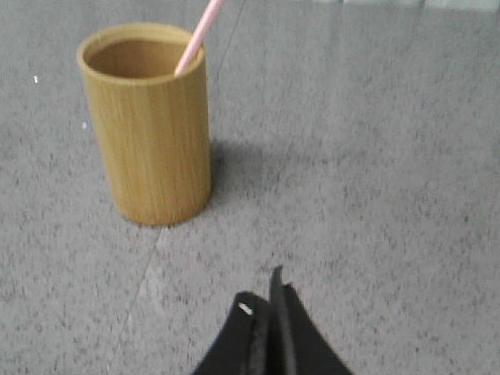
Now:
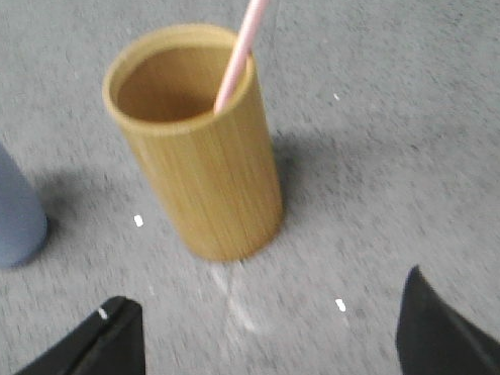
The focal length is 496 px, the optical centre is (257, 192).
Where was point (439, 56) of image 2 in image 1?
[351, 103]
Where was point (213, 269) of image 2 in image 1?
[142, 230]
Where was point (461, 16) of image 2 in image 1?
[370, 79]
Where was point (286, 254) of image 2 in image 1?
[208, 224]
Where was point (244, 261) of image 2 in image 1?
[171, 226]
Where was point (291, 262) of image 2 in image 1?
[212, 230]
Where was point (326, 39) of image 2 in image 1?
[263, 81]
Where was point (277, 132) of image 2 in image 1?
[213, 139]
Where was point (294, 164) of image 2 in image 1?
[224, 162]
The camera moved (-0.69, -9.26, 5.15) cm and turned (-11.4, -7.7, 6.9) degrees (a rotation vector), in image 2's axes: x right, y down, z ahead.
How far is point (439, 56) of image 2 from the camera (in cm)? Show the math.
In image 1: (351, 103)
Lens distortion: small
Without the rotation = (351, 103) rotated by (11.4, 7.7, -6.9) degrees = (412, -26)
Shift in y = -26 - 56 = -82 px
Pixels from centre = -26 - 192 = -218 px
Depth = (focal length * move down - pixels from centre * move ahead) / shift = (496 * (-9.26) - (-218) * 5.15) / (-82) = (-4592.96 - (-1122.7)) / (-82) = -3470.26 / (-82) = 42.3 cm
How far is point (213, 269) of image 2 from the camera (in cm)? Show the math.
In image 1: (142, 230)
Lens distortion: small
Without the rotation = (142, 230) rotated by (11.4, 7.7, -6.9) degrees = (210, 141)
Shift in y = 141 - 269 = -128 px
Pixels from centre = 141 - 192 = -51 px
Depth = (focal length * move down - pixels from centre * move ahead) / shift = (496 * (-9.26) - (-51) * 5.15) / (-128) = (-4592.96 - (-262.65)) / (-128) = -4330.31 / (-128) = 33.8 cm
